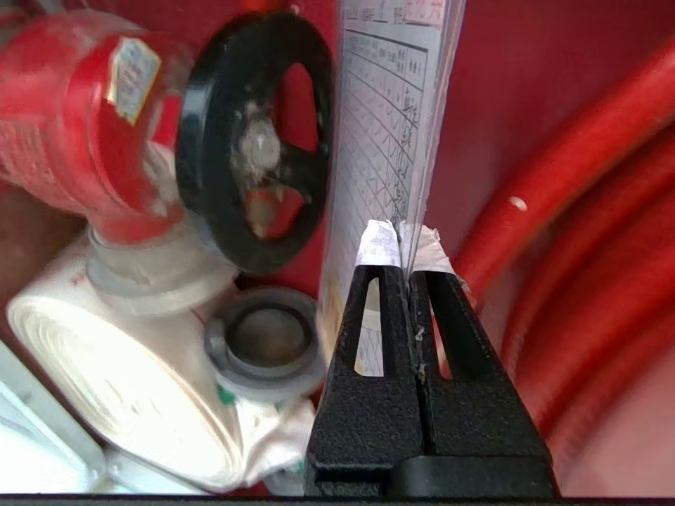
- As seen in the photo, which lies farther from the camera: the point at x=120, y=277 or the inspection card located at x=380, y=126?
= point at x=120, y=277
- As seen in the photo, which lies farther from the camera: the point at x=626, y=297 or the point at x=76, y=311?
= point at x=76, y=311
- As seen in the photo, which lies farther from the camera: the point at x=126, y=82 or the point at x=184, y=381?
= point at x=184, y=381
